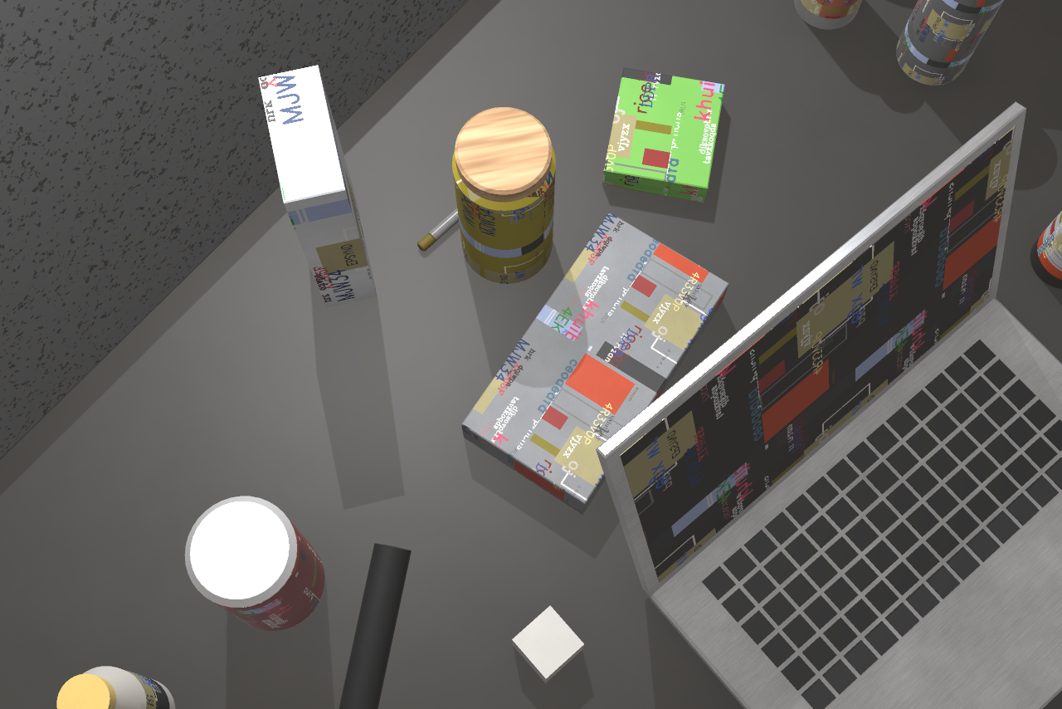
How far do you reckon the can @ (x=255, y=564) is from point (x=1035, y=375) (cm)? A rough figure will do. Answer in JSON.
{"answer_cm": 54}
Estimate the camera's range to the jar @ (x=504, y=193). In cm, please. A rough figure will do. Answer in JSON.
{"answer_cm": 84}
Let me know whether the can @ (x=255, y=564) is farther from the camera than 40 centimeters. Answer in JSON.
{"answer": true}
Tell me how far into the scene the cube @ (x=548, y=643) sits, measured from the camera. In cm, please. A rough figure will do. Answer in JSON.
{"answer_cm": 87}
